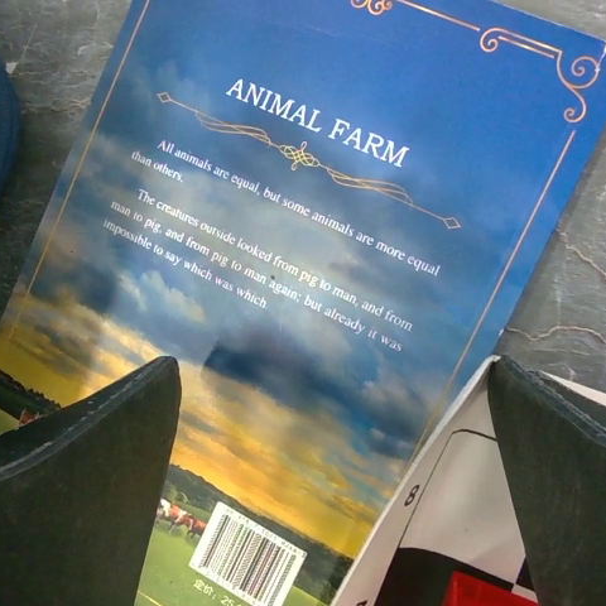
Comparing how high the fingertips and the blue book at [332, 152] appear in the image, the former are lower.
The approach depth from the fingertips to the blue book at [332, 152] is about 5.6 cm.
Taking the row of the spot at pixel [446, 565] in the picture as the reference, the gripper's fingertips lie above it.
